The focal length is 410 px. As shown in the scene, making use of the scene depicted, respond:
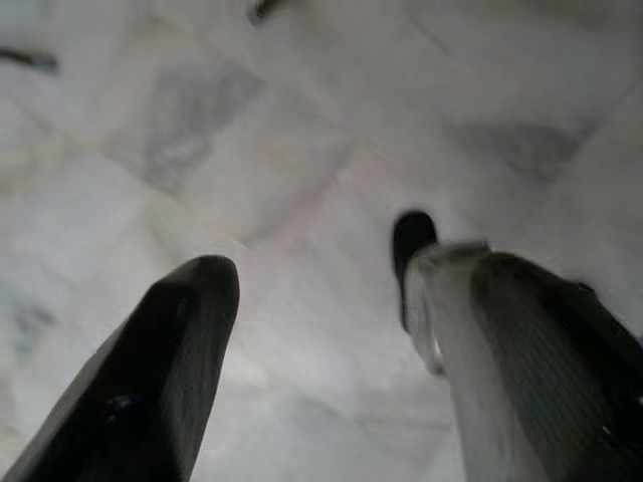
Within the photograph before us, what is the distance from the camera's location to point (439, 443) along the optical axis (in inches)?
25.34

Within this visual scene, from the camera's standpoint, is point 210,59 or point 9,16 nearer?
point 210,59

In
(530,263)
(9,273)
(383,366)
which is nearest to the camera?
(530,263)

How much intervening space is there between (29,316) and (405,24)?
842 millimetres

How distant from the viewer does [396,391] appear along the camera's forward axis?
649 millimetres

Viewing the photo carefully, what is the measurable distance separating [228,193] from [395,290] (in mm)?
315

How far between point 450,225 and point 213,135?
1.353 feet

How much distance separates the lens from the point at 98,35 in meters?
0.757

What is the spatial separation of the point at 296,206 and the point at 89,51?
509 millimetres

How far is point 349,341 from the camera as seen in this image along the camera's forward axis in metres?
0.656

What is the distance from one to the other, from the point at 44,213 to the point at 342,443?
0.686m

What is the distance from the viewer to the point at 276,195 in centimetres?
66.2

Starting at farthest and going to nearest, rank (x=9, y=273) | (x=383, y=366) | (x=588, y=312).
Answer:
(x=9, y=273) > (x=383, y=366) > (x=588, y=312)

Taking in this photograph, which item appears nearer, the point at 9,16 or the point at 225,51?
the point at 225,51

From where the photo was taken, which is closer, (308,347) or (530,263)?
(530,263)

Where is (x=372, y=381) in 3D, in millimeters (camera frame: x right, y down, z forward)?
(77, 228, 653)

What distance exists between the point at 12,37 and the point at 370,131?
774mm

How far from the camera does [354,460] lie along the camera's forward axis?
663 millimetres

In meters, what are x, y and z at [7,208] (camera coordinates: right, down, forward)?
(-0.618, -0.061, 0.785)

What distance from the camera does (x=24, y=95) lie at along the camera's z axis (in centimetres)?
80.1

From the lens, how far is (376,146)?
64.0 cm

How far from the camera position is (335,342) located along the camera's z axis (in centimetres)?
65.8

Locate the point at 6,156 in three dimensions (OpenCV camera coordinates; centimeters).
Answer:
(-62.7, -16.5, 79.4)
